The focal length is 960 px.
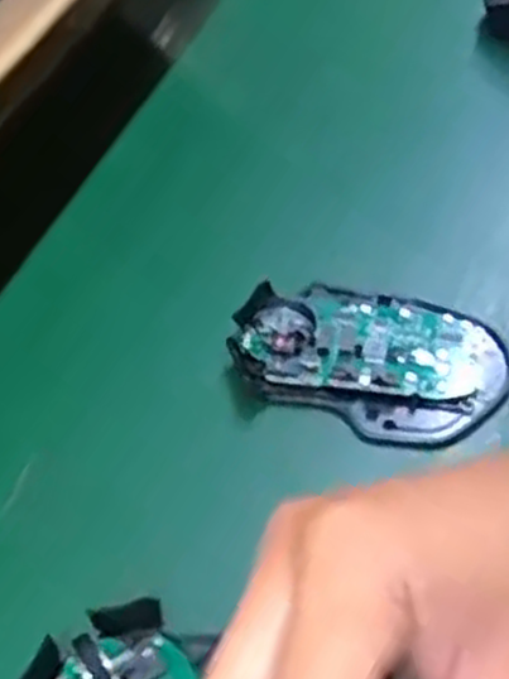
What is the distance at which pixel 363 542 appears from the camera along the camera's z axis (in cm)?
20.5

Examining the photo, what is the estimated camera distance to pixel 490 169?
1.868ft

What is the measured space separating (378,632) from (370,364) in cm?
21.2

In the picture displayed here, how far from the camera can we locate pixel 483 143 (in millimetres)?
563

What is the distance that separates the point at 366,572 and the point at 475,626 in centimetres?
2.5

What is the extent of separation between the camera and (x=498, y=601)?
204mm

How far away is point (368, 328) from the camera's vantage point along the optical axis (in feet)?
1.364

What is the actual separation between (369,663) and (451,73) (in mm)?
438

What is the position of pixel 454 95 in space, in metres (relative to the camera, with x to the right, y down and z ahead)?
(0.120, -0.147, 0.560)

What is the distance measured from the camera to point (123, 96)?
621 millimetres

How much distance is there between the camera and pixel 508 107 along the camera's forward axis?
548mm

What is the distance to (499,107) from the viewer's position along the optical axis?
0.550 m

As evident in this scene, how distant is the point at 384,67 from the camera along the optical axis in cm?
57.2

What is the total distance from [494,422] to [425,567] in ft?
0.661

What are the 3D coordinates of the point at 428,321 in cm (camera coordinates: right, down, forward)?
(7.6, -0.8, 41.7)

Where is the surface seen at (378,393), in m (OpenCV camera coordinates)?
(0.051, 0.022, 0.398)
